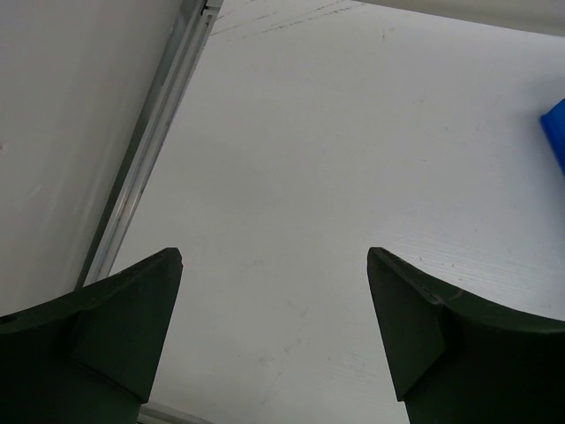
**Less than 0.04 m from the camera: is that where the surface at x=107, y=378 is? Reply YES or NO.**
NO.

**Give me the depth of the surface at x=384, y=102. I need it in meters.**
0.541 m.

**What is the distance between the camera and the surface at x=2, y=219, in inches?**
15.9 in.

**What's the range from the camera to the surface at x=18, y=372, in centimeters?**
6.1 cm.

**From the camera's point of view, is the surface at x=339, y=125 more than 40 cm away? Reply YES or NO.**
YES.

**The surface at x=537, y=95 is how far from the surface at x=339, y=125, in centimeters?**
31.1 cm.

